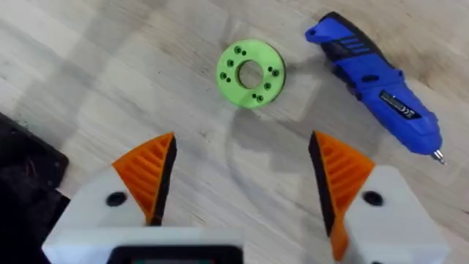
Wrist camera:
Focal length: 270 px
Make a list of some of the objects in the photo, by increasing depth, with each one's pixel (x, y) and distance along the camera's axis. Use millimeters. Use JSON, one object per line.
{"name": "black plastic part", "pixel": [368, 78], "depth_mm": 306}
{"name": "blue electric screwdriver", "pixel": [357, 60], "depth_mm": 306}
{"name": "black plastic part", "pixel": [334, 50], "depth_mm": 314}
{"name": "green ring disc", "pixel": [229, 62], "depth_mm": 357}
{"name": "black plastic part", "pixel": [18, 146], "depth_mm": 443}

